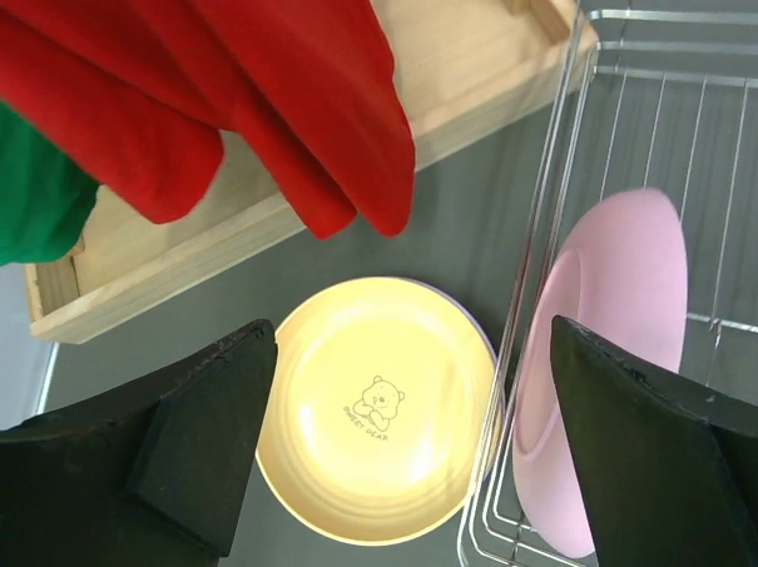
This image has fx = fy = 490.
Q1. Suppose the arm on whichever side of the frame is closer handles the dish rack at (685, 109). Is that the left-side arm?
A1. no

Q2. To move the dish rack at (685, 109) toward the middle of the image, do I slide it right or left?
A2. left

